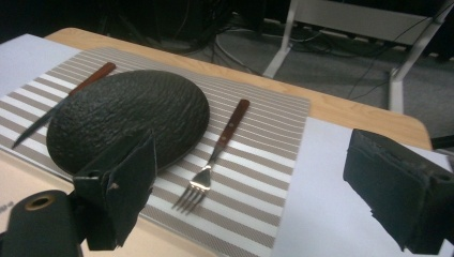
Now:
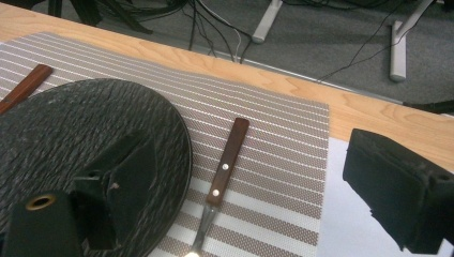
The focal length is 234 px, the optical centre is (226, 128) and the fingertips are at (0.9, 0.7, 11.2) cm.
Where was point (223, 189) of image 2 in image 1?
[228, 138]
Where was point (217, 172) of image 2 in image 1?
[225, 128]
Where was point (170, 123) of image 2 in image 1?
[196, 97]
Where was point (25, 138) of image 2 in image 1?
[95, 102]
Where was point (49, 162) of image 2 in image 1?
[110, 117]
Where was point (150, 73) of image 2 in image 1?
[181, 73]
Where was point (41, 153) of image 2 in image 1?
[105, 112]
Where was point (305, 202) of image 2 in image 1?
[285, 150]
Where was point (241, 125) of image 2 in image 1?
[244, 103]
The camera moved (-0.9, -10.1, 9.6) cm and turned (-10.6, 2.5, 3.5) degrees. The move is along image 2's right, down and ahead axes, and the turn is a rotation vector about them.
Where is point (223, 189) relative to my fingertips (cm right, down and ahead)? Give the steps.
Same point in image 1: (228, 138)
Lens distortion: small
Without the rotation = (228, 138) rotated by (10.6, -2.5, -3.5) degrees = (217, 95)
Parallax in y = 95 − 189 = -94 px
Pixels from centre = 95 − 128 = -33 px
Depth = (focal length × move down − pixels from centre × move ahead) / parallax = (234 × (-10.1) − (-33) × 9.6) / (-94) = (-2363.4 − (-316.8)) / (-94) = -2046.6 / (-94) = 21.8 cm
Right of the camera = (x − centre x) × depth / focal length = (223 − 226) × 21.8 / 234 = -0.3 cm
Down from the camera = (y − centre y) × depth / focal length = (189 − 128) × 21.8 / 234 = 5.7 cm
Offset = (right, down, depth) − fingertips = (-0.3, 5.7, 21.8) − (0.9, 0.7, 11.2) = (-1.2, 5.0, 10.6) cm
Would closing now pinch that exact spot? no
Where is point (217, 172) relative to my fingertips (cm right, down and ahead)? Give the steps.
Same point in image 1: (225, 128)
Lens distortion: small
Without the rotation = (225, 128) rotated by (10.6, -2.5, -3.5) degrees = (213, 85)
Parallax in y = 85 − 172 = -87 px
Pixels from centre = 85 − 128 = -43 px
Depth = (focal length × move down − pixels from centre × move ahead) / parallax = (234 × (-10.1) − (-43) × 9.6) / (-87) = (-2363.4 − (-412.8)) / (-87) = -1950.6 / (-87) = 22.4 cm
Right of the camera = (x − centre x) × depth / focal length = (217 − 226) × 22.4 / 234 = -0.9 cm
Down from the camera = (y − centre y) × depth / focal length = (172 − 128) × 22.4 / 234 = 4.2 cm
Offset = (right, down, depth) − fingertips = (-0.9, 4.2, 22.4) − (0.9, 0.7, 11.2) = (-1.8, 3.5, 11.2) cm
Would closing now pinch that exact spot? no
